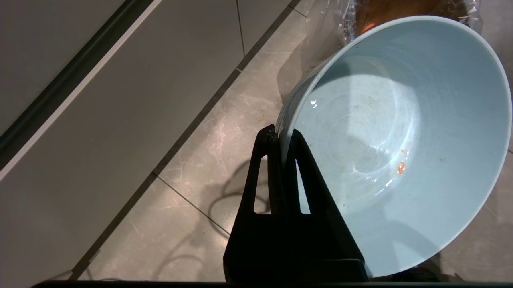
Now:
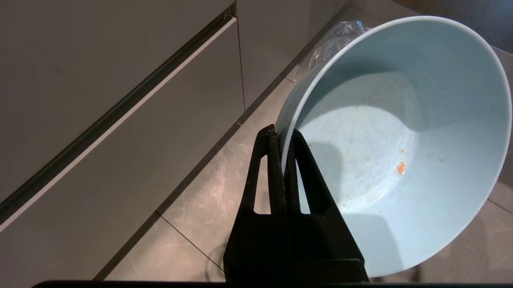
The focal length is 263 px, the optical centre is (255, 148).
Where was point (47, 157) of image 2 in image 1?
out of view
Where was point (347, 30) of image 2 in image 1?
out of view
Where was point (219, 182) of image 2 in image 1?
[218, 139]
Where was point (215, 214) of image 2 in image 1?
[215, 173]
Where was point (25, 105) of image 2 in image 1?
out of view
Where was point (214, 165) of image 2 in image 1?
[212, 120]
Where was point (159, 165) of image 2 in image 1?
[143, 134]
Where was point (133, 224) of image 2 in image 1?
[124, 194]
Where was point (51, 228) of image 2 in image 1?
[17, 223]
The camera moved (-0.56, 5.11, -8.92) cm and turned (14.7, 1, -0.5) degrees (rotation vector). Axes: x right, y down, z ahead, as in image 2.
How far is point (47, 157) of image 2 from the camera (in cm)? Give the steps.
Match in image 1: out of view, so can't triangulate
Depth by eye ≈ 29.6 cm
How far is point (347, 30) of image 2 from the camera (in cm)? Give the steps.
Match in image 1: out of view, so can't triangulate
Depth by eye ≈ 53.8 cm
